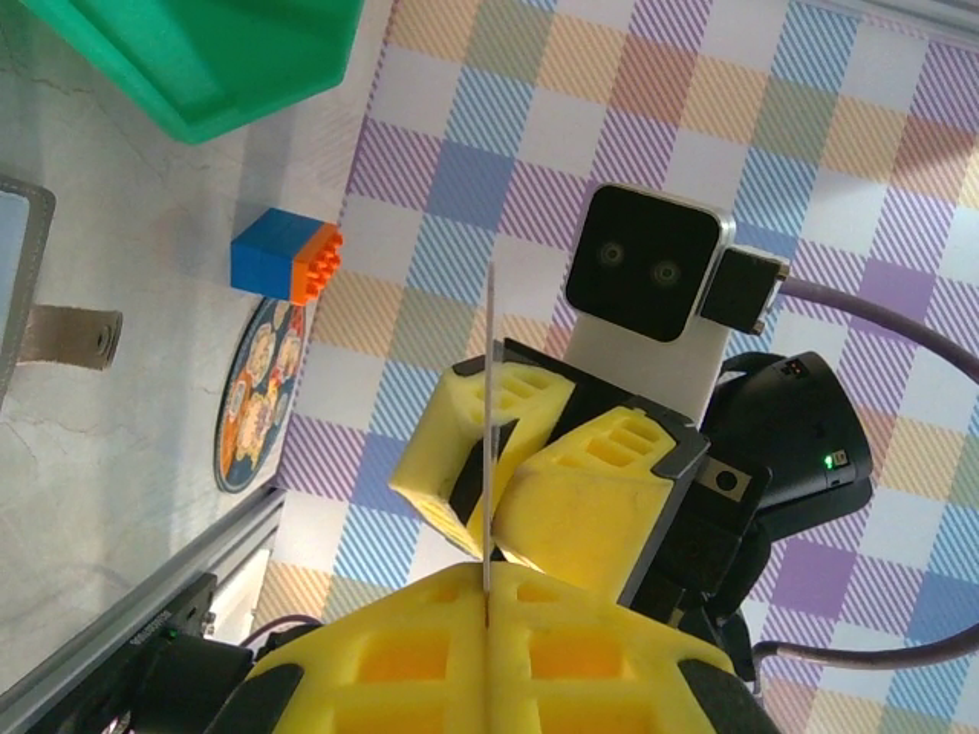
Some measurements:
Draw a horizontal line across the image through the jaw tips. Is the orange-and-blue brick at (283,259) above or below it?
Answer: The orange-and-blue brick at (283,259) appears above the jaw tips in the image.
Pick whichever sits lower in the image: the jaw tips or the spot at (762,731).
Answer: In the image, the spot at (762,731) appears lower than the jaw tips.
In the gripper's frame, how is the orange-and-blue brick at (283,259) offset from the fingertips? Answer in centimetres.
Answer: Shift 12.0 centimetres left, 2.7 centimetres down and 28.9 centimetres forward.
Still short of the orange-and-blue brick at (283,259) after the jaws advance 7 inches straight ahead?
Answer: yes
